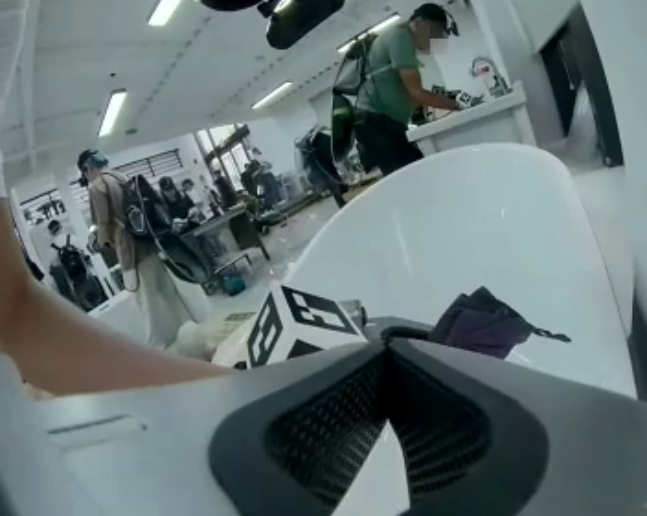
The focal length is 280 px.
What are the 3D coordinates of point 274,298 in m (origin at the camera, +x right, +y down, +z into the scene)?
(-0.036, 0.030, 0.210)

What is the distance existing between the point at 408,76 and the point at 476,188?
0.902 m

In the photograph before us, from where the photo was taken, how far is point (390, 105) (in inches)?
51.87

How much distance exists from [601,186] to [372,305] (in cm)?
84.2

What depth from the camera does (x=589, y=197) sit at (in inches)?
23.36

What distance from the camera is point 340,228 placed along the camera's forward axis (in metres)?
0.854

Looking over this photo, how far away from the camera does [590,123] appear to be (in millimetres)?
705

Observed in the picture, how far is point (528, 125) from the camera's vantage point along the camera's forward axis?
0.768 meters

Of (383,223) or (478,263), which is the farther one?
(383,223)

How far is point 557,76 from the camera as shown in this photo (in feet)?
3.076

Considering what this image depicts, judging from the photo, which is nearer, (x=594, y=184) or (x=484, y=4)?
(x=594, y=184)

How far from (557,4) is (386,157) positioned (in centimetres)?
115.2

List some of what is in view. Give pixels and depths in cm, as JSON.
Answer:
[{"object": "cloth", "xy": [484, 322], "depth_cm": 22.6}, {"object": "tub", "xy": [488, 217], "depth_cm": 66.6}]

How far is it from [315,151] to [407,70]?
2.046 meters

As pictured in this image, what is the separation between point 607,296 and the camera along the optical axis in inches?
8.08

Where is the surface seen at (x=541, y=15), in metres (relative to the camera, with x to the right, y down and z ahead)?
(0.766, -0.888, 0.562)

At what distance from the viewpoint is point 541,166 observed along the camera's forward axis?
1.523ft

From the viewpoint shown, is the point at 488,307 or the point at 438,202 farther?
the point at 438,202
